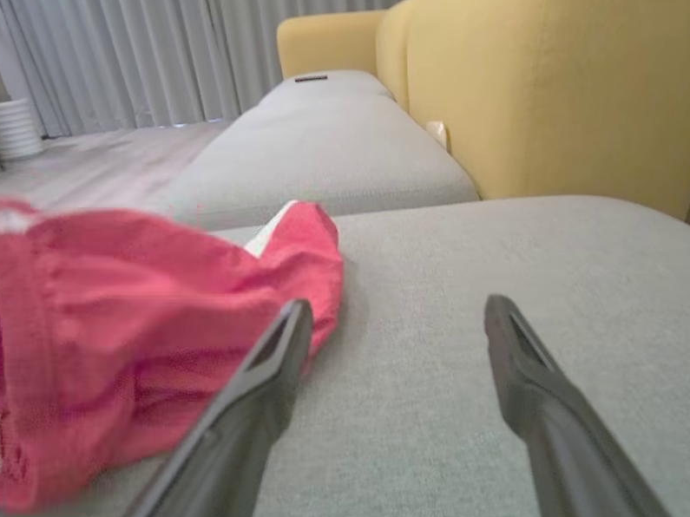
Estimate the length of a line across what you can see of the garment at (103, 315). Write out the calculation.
True size ~ 13.4 cm
Opposite edges: (102, 471), (105, 209)
Size in the image = sqrt((105 - 102)**2 + (471 - 209)**2) = 262 px
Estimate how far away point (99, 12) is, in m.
3.221
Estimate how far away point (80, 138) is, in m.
3.427
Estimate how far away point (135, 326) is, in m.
0.199
